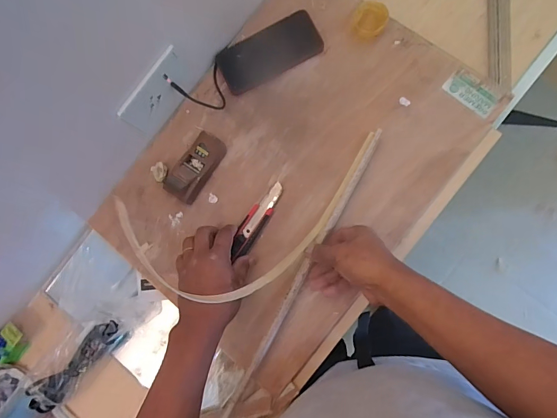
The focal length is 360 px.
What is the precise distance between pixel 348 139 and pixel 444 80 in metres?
0.159

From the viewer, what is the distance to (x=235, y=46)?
1.834 feet

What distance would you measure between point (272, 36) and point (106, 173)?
0.359 metres

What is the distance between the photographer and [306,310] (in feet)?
1.658

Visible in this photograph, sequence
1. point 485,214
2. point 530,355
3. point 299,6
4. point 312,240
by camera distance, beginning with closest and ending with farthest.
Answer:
point 530,355, point 312,240, point 299,6, point 485,214

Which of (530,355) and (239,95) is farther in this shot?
(239,95)

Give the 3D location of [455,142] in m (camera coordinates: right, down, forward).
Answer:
(0.251, -0.094, 0.508)

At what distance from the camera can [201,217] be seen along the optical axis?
1.789 feet

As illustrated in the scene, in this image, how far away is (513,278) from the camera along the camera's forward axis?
1.203 m

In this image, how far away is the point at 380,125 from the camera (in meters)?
0.527

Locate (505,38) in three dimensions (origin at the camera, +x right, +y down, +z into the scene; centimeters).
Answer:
(34.4, -25.9, 54.4)

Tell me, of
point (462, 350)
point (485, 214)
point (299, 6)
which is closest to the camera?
point (462, 350)

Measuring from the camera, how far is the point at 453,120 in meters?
0.511

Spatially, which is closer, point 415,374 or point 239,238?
point 415,374

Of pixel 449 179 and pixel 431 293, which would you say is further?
pixel 449 179

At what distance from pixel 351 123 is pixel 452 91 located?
0.489ft

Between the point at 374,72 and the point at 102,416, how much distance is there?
0.670 metres

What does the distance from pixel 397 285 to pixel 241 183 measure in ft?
0.896

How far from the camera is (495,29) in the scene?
0.547 metres

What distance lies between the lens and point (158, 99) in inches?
20.13

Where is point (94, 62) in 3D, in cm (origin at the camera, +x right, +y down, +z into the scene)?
(-28.3, -22.4, 55.2)

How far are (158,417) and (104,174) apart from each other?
16.35 inches

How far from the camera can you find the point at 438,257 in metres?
1.248
